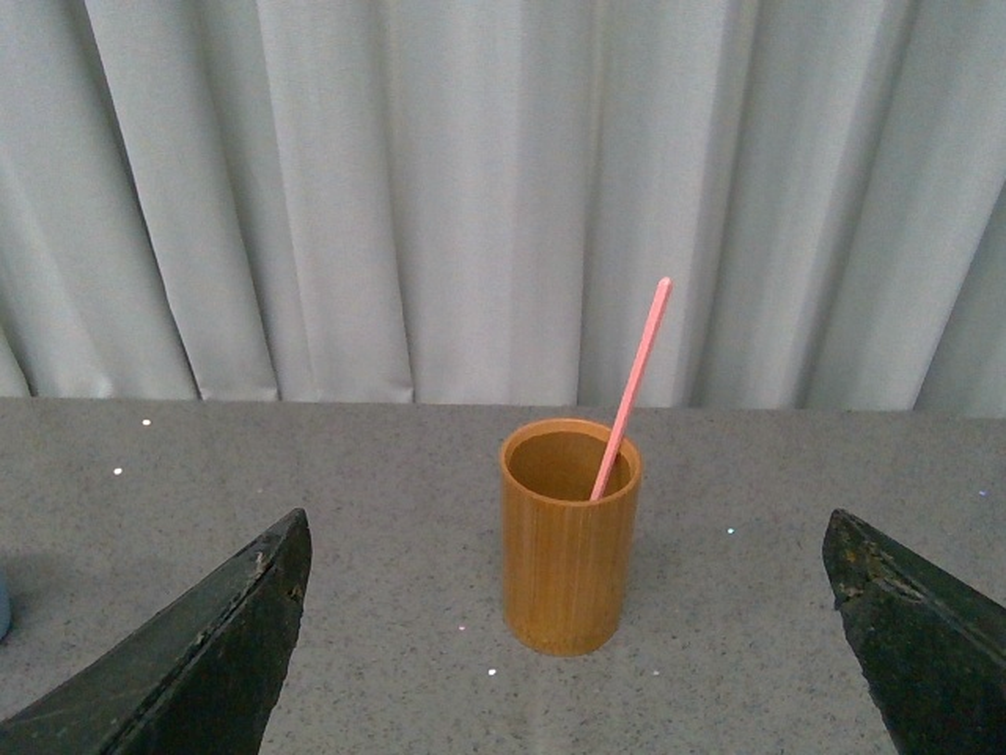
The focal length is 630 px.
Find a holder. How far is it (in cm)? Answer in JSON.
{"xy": [569, 535], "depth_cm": 34.3}
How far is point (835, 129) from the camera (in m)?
0.518
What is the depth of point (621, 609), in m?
0.414
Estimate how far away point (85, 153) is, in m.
0.524
